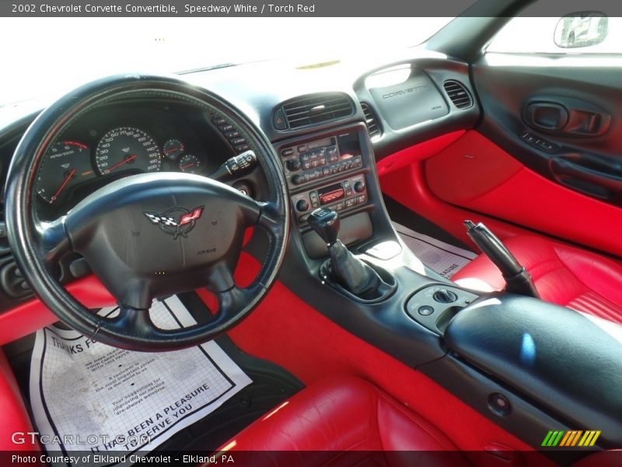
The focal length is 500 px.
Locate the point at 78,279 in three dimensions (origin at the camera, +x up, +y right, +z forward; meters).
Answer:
(-0.10, -0.51, 1.09)

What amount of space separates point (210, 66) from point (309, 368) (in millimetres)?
959

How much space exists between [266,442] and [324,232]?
46cm

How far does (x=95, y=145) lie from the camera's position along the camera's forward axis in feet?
3.65

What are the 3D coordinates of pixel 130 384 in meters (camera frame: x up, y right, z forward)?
(-0.46, -0.55, 1.52)

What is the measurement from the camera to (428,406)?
1.07 metres

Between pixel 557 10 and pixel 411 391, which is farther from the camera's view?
pixel 557 10

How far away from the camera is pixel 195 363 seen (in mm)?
1588

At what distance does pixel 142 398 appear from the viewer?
58.2 inches

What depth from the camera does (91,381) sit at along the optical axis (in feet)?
4.94

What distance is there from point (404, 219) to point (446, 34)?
0.80 meters

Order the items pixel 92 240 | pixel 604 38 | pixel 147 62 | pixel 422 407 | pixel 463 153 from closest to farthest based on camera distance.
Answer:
pixel 92 240 < pixel 422 407 < pixel 147 62 < pixel 604 38 < pixel 463 153

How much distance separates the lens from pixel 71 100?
763mm

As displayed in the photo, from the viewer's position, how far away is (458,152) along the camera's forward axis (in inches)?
83.5

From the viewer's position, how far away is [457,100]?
6.30 feet

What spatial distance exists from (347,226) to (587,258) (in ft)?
2.66

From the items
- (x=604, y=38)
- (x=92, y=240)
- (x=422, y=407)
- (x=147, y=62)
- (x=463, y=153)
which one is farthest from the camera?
(x=463, y=153)

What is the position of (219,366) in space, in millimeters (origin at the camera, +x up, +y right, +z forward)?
(-423, -292, 1593)

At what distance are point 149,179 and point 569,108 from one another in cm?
152

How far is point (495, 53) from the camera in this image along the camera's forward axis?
199cm

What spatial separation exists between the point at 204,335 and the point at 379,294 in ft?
1.60

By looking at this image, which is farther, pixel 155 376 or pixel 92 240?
pixel 155 376

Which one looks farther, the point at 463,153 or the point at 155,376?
the point at 463,153
